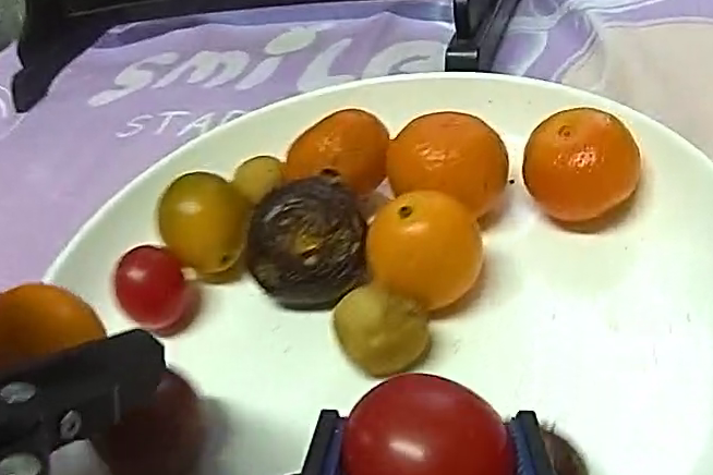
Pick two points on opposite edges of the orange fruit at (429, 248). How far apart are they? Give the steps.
Actual span ≈ 3.8 cm
Endpoints: (373, 220), (479, 273)
Span in the image = sqrt((479 - 373)^2 + (273 - 220)^2) = 119 px
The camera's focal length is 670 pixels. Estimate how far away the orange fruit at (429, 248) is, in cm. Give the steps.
Depth = focal length * actual span / span in the image = 670 * 3.8 / 119 = 21.4 cm
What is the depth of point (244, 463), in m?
0.19
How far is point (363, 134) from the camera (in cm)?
25.0
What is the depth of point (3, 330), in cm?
13.5
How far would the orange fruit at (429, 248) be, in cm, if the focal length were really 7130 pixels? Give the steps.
Depth = focal length * actual span / span in the image = 7130 * 3.8 / 119 = 227.7 cm
